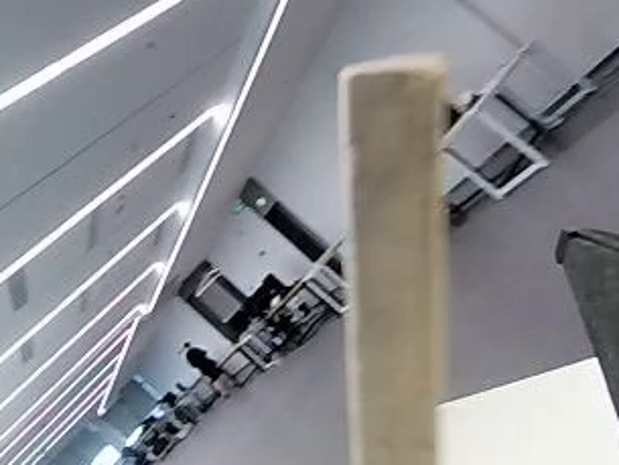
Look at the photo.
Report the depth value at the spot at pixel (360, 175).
Approximately 0.088 meters

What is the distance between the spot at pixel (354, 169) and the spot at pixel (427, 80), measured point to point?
Approximately 0.016 meters

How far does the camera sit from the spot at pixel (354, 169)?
Approximately 0.088 meters

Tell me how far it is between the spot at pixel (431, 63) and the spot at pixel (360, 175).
Approximately 0.018 meters

